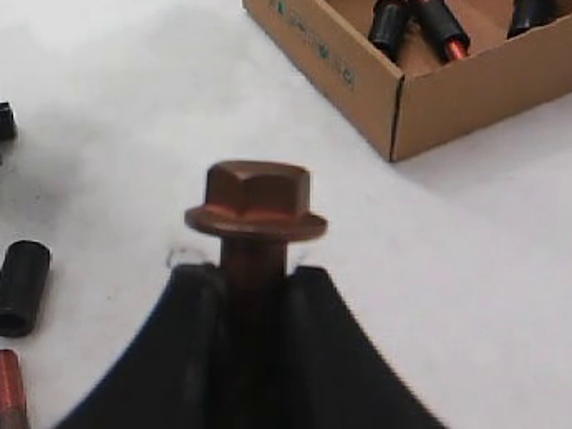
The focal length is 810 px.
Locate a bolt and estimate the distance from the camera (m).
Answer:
[256, 206], 0.110 m

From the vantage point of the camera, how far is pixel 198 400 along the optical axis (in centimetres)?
8.7

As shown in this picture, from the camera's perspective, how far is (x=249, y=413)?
11.3 cm

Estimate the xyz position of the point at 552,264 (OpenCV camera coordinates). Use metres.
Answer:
(0.104, 0.019, 0.328)

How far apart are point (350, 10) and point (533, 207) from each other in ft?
0.531

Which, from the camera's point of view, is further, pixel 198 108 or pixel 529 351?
pixel 198 108

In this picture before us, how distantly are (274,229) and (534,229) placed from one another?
256 millimetres

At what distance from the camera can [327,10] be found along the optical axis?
1.189ft

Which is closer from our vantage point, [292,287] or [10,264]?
[292,287]

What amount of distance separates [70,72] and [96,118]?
0.042 meters

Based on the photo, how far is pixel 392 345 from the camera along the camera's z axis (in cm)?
30.3

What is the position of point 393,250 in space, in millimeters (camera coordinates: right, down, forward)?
(43, 14, 333)

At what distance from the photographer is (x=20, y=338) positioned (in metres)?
0.306

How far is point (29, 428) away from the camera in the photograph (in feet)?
0.911

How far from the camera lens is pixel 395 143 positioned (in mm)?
356

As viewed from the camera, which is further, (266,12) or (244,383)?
(266,12)

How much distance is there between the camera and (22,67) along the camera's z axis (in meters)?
0.418

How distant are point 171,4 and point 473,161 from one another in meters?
0.200
